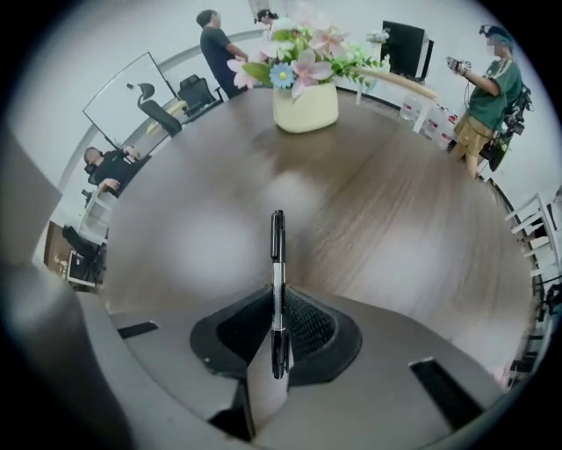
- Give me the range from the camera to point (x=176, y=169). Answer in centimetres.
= 26
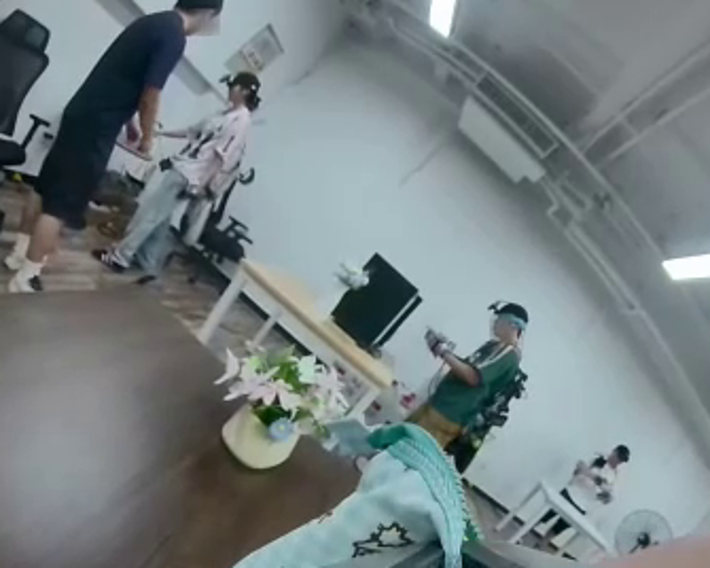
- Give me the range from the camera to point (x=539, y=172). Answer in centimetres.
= 273
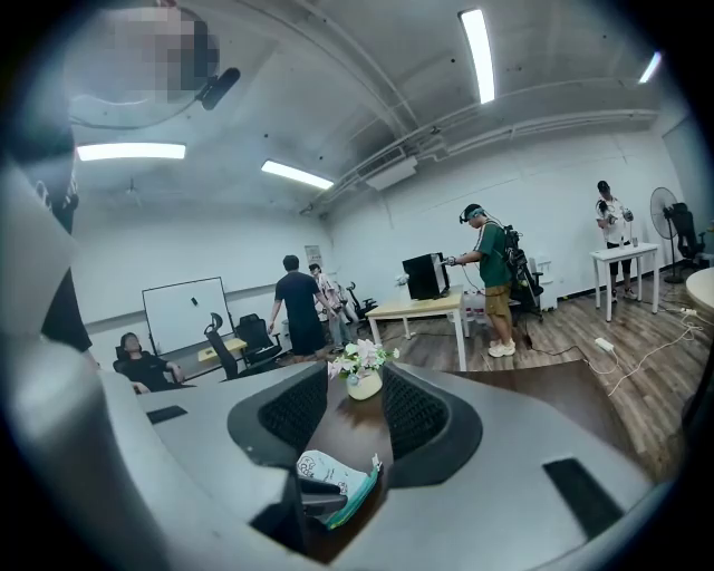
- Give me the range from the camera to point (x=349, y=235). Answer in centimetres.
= 412
